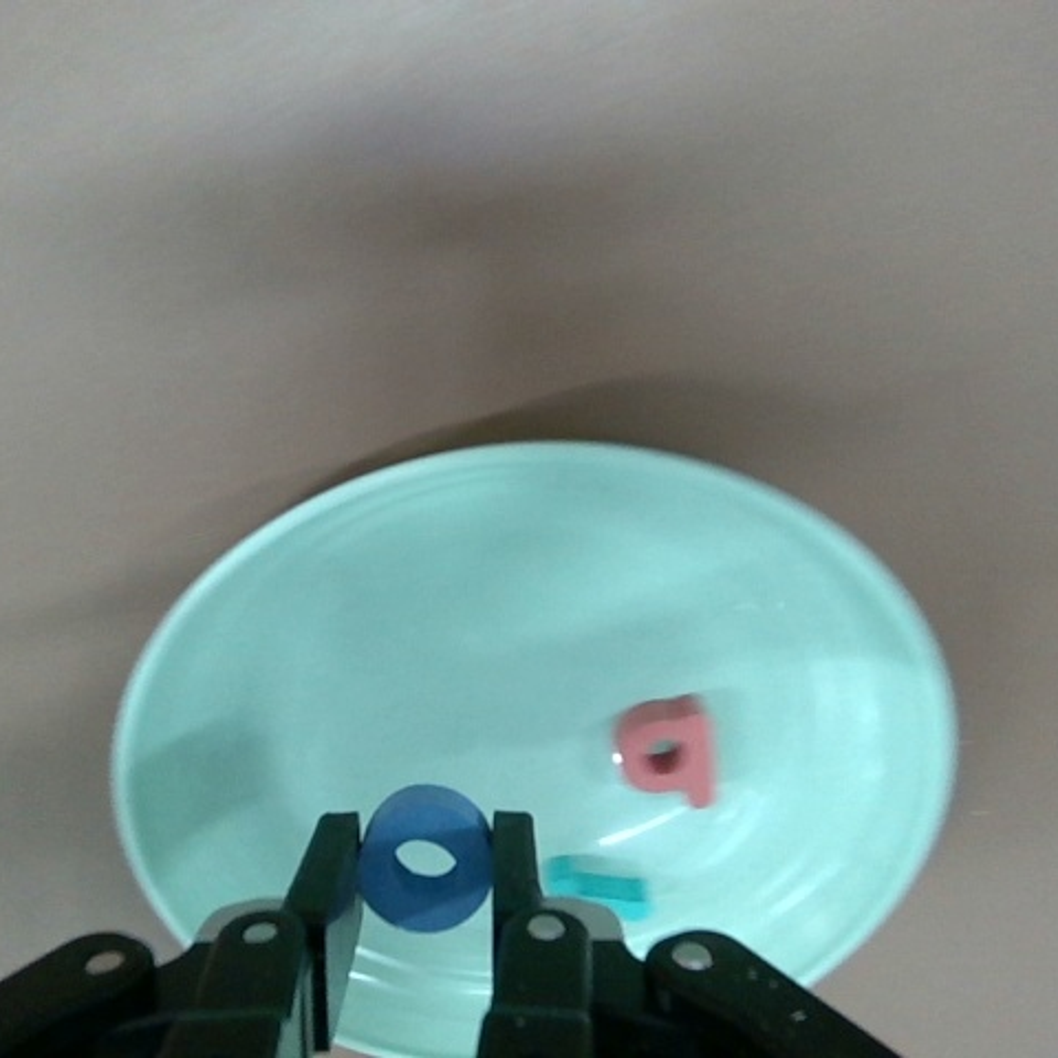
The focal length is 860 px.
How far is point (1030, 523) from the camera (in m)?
0.20
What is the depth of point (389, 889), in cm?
14.5
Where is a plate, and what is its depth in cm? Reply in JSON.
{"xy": [452, 618], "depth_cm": 19.6}
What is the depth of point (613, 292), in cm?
17.1
